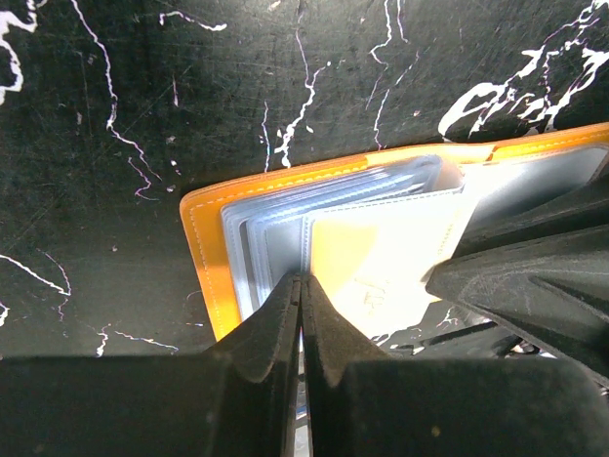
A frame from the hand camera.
Q: Along the viewing direction, how far away is the point at (503, 103)?
A: 13.3 cm
Q: The point at (466, 55) — depth?
A: 11.3 cm
Q: distance camera the point at (174, 336)
A: 18.2 cm
Q: Give me the range from the camera to the point at (480, 424).
A: 3.0 cm
